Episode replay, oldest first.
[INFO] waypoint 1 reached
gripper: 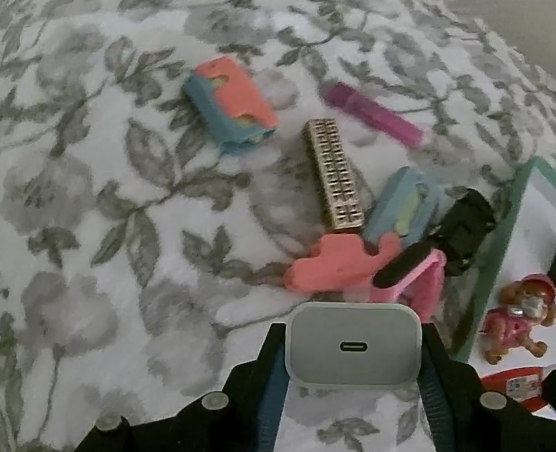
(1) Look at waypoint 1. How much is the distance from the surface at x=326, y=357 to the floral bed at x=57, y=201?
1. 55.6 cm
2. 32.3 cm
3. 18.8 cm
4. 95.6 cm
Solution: 3
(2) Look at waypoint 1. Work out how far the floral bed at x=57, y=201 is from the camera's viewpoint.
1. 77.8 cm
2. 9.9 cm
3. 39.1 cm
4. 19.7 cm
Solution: 4
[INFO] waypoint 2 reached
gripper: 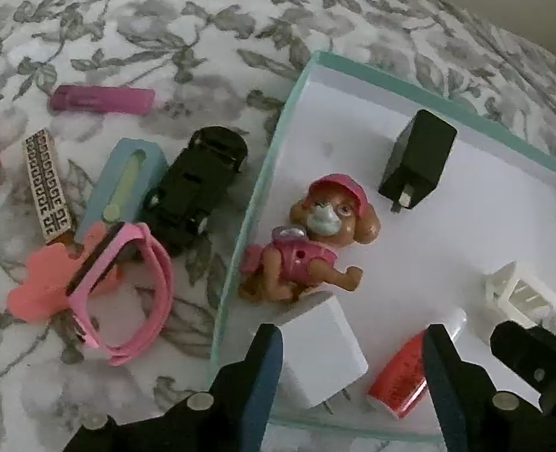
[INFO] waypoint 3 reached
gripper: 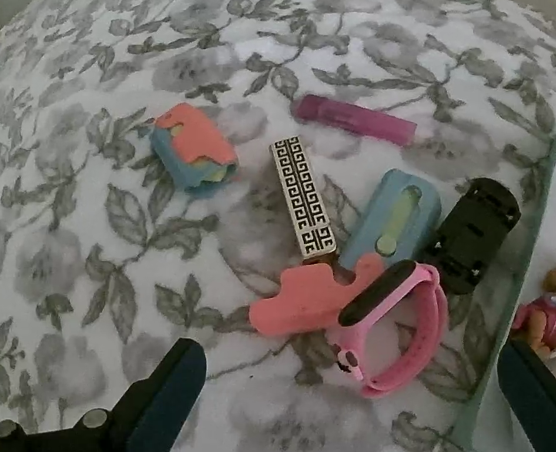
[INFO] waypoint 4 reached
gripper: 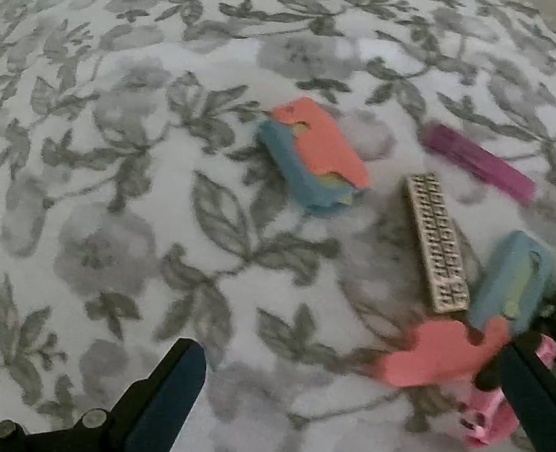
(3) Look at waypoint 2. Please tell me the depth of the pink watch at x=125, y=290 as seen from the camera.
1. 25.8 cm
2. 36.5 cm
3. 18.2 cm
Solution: 3
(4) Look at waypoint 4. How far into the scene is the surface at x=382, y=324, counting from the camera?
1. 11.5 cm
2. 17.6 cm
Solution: 2
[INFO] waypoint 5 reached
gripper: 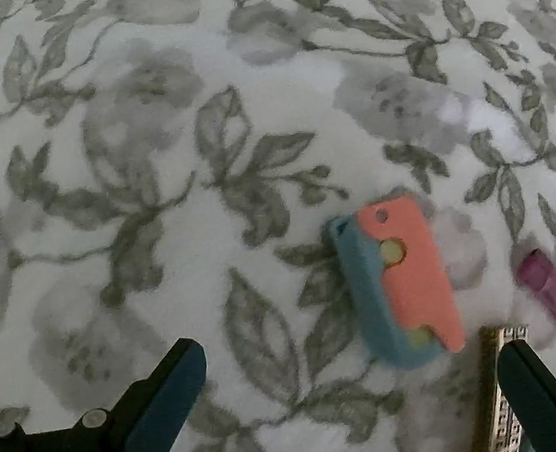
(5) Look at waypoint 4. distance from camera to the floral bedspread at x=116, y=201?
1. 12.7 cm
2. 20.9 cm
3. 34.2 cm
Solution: 2
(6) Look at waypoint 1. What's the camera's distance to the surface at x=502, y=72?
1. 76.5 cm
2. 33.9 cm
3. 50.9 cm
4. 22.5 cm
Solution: 2
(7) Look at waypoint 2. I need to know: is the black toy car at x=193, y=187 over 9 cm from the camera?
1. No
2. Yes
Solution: 2
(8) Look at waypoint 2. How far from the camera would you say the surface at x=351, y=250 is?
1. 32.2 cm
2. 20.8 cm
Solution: 2
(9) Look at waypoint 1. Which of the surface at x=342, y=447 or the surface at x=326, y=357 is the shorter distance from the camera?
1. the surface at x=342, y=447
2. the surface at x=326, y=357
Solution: 2
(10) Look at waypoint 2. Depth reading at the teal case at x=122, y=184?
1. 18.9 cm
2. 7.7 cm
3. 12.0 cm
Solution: 1
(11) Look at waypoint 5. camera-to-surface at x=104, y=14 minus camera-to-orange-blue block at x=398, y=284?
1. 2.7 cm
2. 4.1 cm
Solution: 2
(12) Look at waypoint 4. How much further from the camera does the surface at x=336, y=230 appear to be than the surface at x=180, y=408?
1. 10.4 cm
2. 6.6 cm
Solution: 1
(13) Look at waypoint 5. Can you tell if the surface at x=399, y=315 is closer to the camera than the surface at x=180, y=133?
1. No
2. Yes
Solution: 2
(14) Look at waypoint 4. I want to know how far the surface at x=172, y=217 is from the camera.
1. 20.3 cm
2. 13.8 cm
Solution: 1
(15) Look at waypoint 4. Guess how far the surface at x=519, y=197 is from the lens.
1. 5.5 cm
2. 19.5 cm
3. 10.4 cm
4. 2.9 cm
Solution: 2
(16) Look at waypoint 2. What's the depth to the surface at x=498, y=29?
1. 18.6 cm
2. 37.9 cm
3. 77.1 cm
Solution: 2
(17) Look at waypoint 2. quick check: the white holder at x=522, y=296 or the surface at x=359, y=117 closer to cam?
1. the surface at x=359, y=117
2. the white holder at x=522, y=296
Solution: 2
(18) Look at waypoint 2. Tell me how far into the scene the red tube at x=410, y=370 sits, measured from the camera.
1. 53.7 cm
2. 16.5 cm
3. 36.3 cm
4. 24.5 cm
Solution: 2
